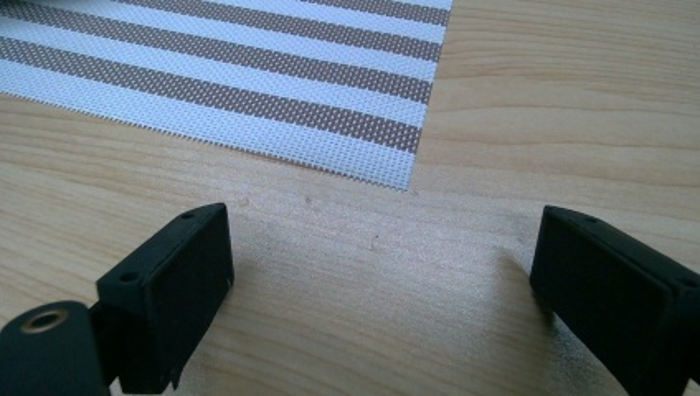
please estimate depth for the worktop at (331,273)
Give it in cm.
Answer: 10.3 cm
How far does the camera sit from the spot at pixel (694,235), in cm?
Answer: 10.9 cm
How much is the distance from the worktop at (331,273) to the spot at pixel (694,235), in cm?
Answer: 11.1 cm
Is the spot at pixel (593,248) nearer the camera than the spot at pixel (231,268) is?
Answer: yes
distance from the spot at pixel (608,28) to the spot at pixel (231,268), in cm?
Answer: 17.9 cm
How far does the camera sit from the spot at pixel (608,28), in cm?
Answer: 15.2 cm
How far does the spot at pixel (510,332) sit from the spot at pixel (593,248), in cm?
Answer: 3.8 cm
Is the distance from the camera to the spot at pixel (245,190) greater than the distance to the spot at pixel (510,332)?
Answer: yes
